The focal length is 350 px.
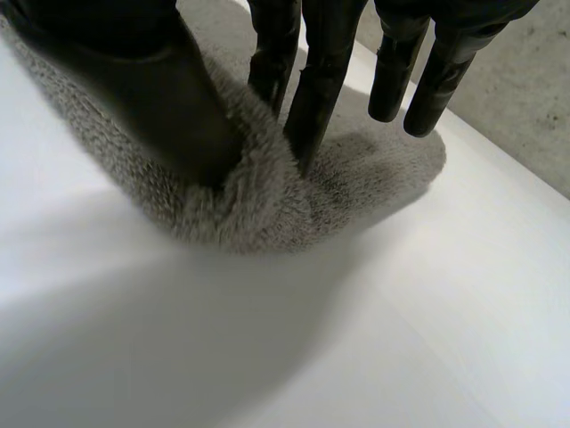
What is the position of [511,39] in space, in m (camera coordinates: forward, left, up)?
(0.539, -0.356, 0.266)

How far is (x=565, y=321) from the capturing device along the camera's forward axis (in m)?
0.249

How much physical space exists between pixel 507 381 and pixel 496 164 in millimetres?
377

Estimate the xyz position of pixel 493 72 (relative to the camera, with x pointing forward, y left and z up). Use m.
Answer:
(0.562, -0.343, 0.224)

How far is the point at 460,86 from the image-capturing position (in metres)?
0.598

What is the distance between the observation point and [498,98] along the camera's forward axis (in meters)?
0.565

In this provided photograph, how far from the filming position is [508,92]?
0.555m

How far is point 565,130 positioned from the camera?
51.8 cm

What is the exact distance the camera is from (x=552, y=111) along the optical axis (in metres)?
0.523

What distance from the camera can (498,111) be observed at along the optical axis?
0.568 meters

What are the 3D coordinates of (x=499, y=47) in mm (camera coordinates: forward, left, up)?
(551, -345, 259)

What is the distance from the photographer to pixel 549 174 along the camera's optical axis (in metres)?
0.540

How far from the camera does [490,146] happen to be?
1.782ft

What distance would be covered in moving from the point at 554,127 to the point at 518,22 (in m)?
0.169
